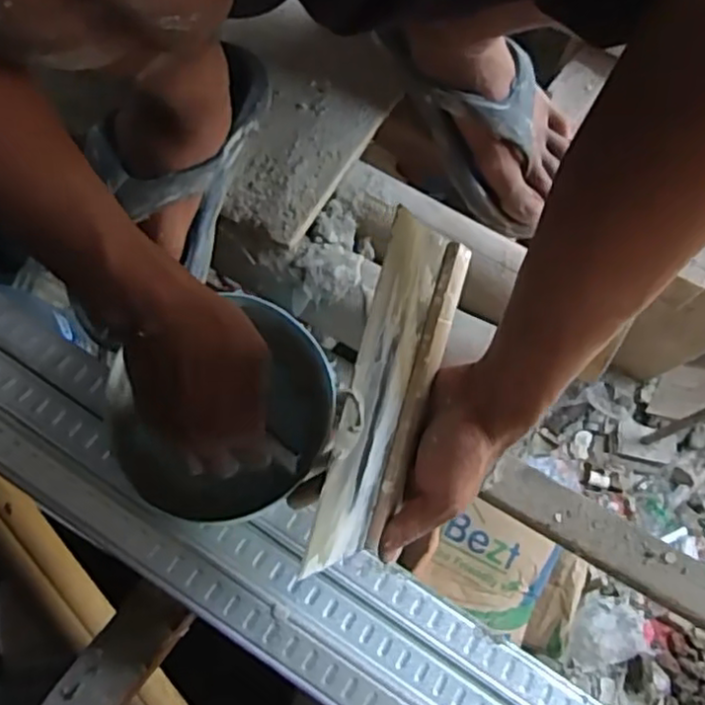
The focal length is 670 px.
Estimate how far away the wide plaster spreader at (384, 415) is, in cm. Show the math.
Edges: (408, 209), (300, 580)
Actual span ≈ 22.2 cm
Span in pixels = √((408 − 300)² + (580 − 209)²) = 386 px
Distance from the camera = focal length × actual span ÷ span in pixels = 670 × 22.2 ÷ 386 = 38.5 cm
